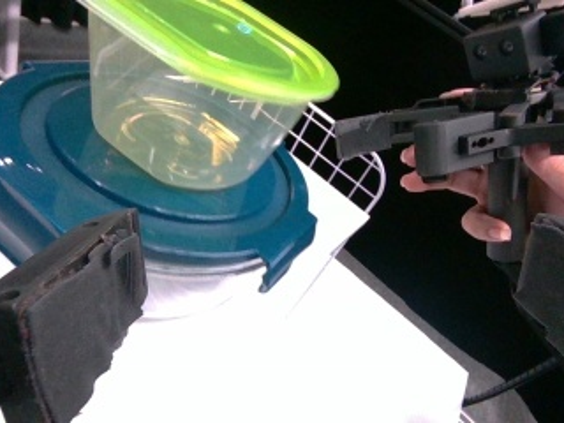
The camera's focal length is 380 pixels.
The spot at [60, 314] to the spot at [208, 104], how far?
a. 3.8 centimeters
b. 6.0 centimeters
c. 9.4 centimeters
c
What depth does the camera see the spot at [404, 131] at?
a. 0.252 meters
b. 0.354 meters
a
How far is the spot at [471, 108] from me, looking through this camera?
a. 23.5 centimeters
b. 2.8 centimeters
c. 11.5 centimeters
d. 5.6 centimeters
a
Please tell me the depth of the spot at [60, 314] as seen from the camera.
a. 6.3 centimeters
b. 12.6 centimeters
a
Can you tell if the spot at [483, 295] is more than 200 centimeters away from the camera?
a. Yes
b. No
b
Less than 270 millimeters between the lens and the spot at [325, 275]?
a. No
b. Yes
a
